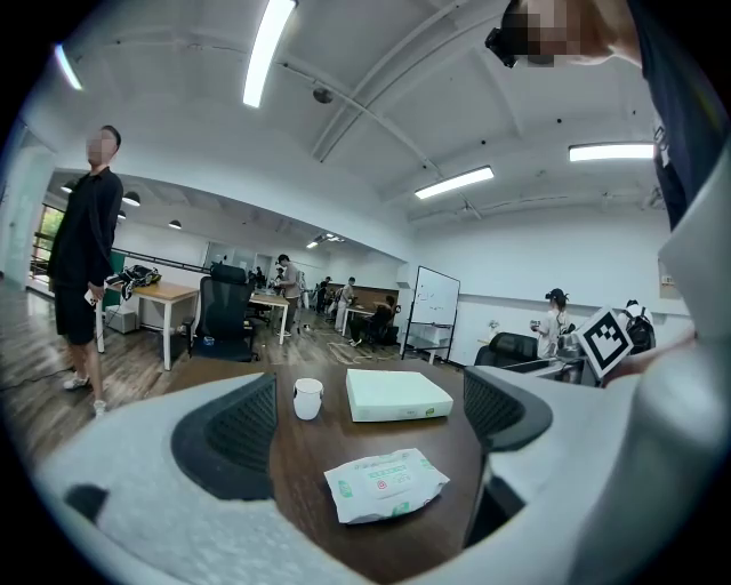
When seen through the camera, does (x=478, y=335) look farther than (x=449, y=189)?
Yes

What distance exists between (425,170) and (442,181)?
2.449ft

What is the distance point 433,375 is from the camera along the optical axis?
32.69 inches

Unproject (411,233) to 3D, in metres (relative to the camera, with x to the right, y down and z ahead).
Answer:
(1.083, -1.440, 4.221)

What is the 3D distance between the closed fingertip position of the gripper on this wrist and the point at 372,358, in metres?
3.09

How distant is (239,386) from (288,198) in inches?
127.11

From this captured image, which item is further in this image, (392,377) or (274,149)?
(274,149)

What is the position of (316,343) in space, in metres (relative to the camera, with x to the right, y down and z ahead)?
(-1.027, 1.051, 3.204)

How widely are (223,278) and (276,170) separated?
7.088ft

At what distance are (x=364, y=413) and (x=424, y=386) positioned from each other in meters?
0.26

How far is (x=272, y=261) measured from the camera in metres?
4.57

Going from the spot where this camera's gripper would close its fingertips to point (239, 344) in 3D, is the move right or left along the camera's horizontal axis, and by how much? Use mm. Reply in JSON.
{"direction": "left", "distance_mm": 1215}

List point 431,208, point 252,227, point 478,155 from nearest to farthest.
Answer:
point 478,155 → point 431,208 → point 252,227

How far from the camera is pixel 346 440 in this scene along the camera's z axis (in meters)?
0.34

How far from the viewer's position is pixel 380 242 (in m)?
3.69

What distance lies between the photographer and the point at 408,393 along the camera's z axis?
502 millimetres

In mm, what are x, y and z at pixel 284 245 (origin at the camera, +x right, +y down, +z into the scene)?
(-2496, -1323, 4703)

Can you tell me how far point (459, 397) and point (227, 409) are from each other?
810 mm

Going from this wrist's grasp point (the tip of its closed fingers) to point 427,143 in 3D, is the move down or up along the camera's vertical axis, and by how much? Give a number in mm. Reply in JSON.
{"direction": "up", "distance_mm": 2269}

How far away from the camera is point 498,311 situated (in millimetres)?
2617

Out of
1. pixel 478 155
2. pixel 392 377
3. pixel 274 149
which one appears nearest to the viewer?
pixel 392 377

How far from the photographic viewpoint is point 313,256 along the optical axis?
201.57 inches

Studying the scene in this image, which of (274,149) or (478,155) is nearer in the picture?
(478,155)

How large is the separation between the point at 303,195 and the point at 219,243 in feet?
10.43

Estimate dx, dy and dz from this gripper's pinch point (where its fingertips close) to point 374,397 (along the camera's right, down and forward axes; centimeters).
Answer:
(0.6, 26.3, 34.8)

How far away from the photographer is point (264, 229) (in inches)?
171.97

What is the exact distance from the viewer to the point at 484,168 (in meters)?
1.60
